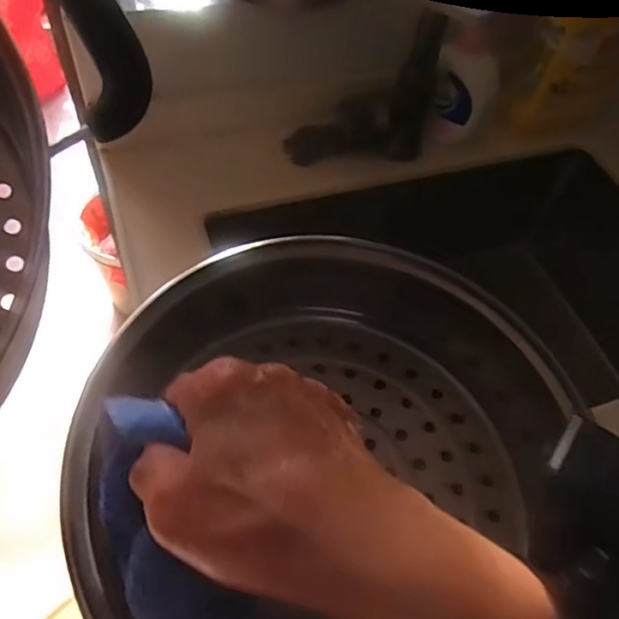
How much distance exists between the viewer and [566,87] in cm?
67.9

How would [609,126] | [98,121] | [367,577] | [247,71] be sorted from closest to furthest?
[367,577] < [98,121] < [247,71] < [609,126]

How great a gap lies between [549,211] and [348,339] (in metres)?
0.553

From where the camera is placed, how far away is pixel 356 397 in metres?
0.376

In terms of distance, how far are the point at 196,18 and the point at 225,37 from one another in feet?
0.122

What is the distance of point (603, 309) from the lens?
30.05 inches

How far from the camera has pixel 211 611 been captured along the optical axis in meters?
0.189

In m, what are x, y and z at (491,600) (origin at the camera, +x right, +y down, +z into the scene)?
(0.049, 0.078, 0.148)

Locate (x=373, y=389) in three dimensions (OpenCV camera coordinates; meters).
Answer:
(0.044, 0.055, 0.382)

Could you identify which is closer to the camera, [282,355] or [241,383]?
[241,383]

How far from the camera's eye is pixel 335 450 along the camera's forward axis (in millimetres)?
188

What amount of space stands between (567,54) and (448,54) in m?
0.143

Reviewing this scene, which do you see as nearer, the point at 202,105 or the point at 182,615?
the point at 182,615

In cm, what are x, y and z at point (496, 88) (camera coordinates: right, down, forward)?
(22.2, -26.2, 65.5)

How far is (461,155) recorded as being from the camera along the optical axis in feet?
2.400

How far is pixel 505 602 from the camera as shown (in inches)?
5.81

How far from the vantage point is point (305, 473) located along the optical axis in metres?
0.170

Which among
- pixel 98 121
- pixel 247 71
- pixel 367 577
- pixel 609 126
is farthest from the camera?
pixel 609 126

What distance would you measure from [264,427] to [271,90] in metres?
0.576

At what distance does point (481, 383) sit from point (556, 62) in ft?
1.471

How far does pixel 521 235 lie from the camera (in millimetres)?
850

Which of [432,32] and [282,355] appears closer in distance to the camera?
[282,355]

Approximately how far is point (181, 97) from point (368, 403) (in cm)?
46.0
